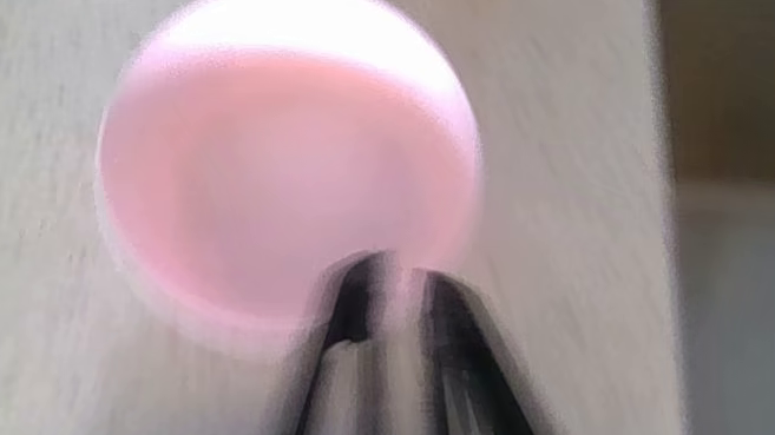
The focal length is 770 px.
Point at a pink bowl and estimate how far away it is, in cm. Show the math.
Position in the image: (287, 155)
Opposite edges: (100, 199), (472, 113)
Size in pixels = √((472 - 100)² + (199 - 113)²) = 382 px
Actual size ≈ 13.0 cm
Distance = focal length × actual size / size in pixels = 770 × 13.0 / 382 = 26.2 cm
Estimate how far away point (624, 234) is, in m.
0.287
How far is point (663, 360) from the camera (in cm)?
27.5
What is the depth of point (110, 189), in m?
0.256
